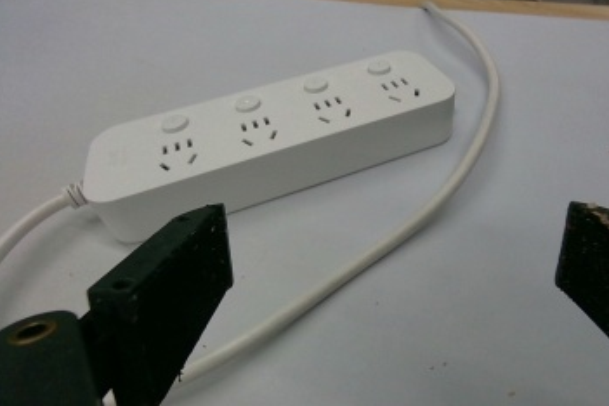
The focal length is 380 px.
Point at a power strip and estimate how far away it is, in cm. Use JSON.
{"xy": [240, 150], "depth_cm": 19.2}
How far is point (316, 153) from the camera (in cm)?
20.0
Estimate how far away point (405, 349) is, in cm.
14.8
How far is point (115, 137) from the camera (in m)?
0.208
